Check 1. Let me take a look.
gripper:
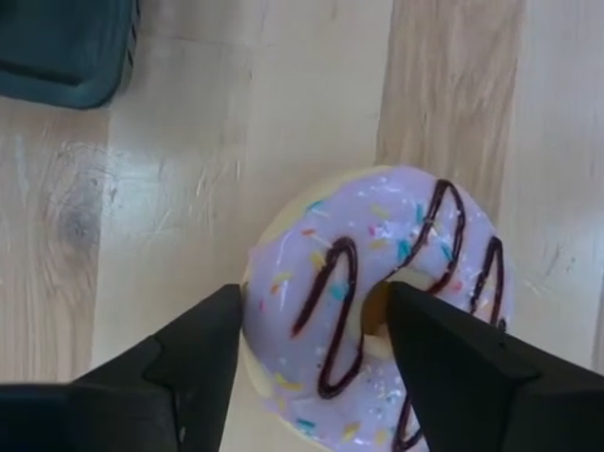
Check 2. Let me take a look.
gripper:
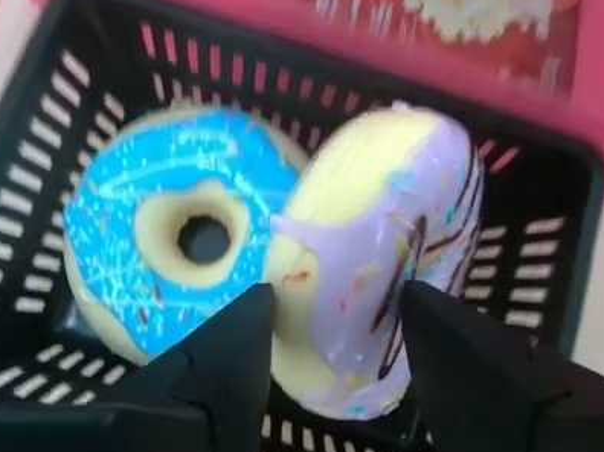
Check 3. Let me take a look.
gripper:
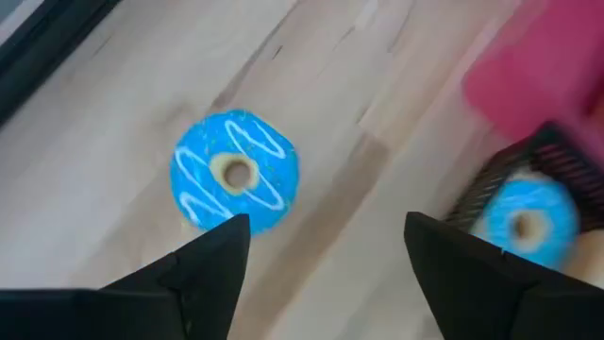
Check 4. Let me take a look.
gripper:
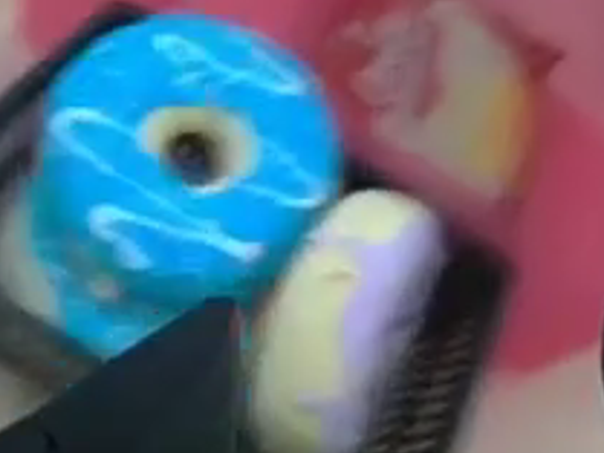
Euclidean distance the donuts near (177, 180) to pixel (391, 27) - 189 mm.
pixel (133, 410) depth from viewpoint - 76 mm.
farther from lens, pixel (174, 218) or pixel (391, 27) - Pixel (391, 27).
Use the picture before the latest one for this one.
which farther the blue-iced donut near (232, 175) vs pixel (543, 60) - Pixel (543, 60).
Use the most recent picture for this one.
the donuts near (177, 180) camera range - 242 mm.
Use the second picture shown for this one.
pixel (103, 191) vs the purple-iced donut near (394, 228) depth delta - 40 mm.
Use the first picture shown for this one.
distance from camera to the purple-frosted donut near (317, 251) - 100 mm.
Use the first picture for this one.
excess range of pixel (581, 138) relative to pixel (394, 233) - 48 mm.
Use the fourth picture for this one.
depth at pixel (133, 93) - 249 mm.
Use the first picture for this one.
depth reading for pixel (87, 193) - 127 mm.
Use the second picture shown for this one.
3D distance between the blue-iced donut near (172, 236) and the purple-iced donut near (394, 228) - 76 mm.
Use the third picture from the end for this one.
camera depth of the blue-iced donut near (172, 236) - 151 mm.
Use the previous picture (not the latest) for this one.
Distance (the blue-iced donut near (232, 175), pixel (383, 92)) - 135 mm.
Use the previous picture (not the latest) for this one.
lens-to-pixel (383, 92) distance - 241 mm.
